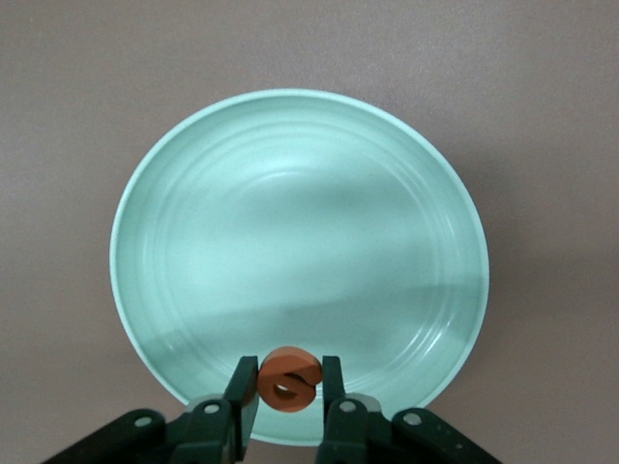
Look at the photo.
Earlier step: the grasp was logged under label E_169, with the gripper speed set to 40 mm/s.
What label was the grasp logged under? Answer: E_169
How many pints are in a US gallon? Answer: There are 8 US pints in a US gallon.
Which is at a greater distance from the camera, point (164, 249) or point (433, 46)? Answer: Point (164, 249)
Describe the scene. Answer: A round, pale mint-green plate lies on a plain brownish-grey surface. At the bottom of the view, two black gripper fingers hold a small orange-brown object with curved, rounded parts. Soft shadows fall across the scene.
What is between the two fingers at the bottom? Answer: It is a small orange-brown object with a rounded, curving shape and a hole in its lower part.
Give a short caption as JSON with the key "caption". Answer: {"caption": "Black gripper holding a small orange-brown object over a mint-green plate"}
